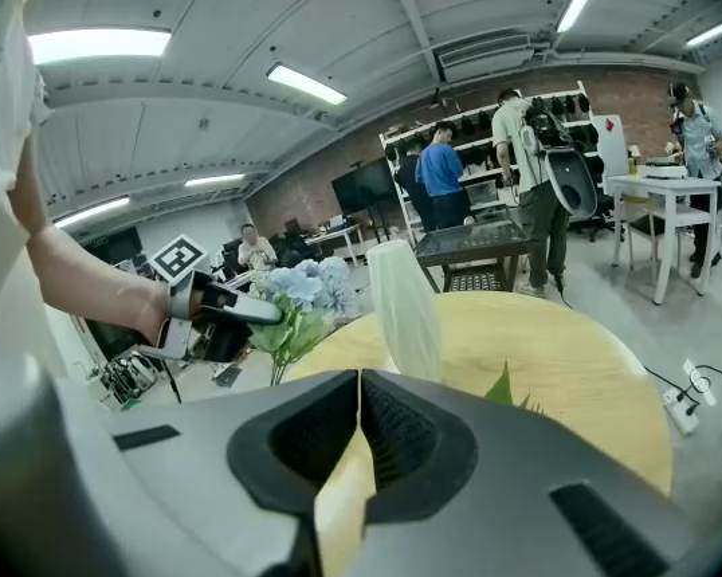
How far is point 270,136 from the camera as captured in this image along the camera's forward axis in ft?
9.804

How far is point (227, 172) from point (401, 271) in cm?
487.7

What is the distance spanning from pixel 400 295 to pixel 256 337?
19.4 cm

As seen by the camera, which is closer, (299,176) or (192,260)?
(192,260)

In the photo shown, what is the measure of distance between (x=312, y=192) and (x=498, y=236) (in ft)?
13.678

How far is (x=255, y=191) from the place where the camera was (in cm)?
473.6

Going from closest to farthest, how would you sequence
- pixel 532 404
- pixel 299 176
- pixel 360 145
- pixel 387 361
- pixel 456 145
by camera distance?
pixel 532 404 → pixel 387 361 → pixel 456 145 → pixel 360 145 → pixel 299 176

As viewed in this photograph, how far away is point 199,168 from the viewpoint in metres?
2.849

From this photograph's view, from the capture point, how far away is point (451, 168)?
5.633ft

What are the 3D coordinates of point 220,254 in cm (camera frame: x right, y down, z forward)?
(-257.4, -59.4, 325.6)

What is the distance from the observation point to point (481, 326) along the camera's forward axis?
349 mm

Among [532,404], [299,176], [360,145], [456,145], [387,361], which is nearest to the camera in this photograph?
[532,404]

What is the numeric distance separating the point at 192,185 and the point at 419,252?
15.758ft

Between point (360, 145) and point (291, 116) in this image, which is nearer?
point (291, 116)

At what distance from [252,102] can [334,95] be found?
1.051 metres

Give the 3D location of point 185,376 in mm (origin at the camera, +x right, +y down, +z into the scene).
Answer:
(-2172, 1133, 1977)

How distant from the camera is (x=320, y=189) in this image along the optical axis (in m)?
4.051

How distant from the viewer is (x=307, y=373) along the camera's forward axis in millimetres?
393

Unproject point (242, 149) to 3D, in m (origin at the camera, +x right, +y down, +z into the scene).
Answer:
(-2.282, -2.604, 3.024)

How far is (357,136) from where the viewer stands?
3173mm

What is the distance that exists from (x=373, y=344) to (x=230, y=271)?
2.346 metres

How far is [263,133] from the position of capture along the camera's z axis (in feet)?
9.179

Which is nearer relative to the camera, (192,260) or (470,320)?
(192,260)
